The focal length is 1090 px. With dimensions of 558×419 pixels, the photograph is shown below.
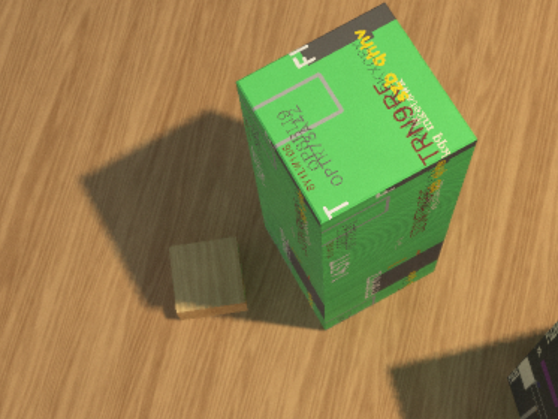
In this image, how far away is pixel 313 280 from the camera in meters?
0.547

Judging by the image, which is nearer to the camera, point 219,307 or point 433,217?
point 433,217

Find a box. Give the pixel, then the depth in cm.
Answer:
(355,162), 43.3 cm

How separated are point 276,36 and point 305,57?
232 millimetres

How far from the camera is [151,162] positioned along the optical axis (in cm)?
65.4

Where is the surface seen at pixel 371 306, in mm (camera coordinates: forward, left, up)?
(620, -52, -55)

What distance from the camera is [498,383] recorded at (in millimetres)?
603

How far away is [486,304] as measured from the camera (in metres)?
0.617

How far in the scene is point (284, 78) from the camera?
44.6cm

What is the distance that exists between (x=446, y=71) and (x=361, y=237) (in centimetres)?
22.0

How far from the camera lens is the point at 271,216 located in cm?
57.7

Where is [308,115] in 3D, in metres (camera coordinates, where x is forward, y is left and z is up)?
(0.441, -0.012, 0.038)

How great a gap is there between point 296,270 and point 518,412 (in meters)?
0.142

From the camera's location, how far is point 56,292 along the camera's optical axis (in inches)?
24.86

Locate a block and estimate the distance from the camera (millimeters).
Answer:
(208, 279), 609 millimeters

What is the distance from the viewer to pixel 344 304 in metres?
0.580

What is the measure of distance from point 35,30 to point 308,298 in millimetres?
249
